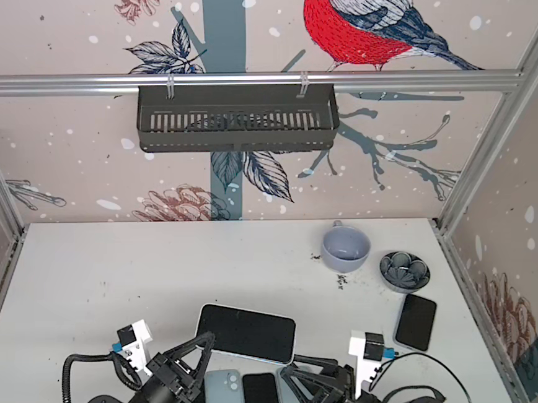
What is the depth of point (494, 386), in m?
0.945
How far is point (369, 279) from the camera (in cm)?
112.7
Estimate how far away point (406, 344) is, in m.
0.991
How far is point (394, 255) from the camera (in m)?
1.107
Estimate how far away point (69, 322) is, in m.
1.091
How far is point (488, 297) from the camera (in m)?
1.104
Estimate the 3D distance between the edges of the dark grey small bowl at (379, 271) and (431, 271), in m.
0.117
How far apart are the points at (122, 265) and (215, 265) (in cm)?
24.1
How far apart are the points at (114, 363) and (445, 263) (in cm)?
91.5
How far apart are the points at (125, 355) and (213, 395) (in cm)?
29.7
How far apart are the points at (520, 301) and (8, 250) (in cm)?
128.1
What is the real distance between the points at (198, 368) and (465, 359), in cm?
66.9
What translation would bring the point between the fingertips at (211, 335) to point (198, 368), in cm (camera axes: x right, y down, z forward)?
-2.0, 4.1, -3.7
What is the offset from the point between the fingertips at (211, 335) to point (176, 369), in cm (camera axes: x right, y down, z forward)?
-5.0, 4.2, -4.1
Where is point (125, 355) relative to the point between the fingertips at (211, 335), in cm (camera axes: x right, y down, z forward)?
-13.2, 3.1, 0.2
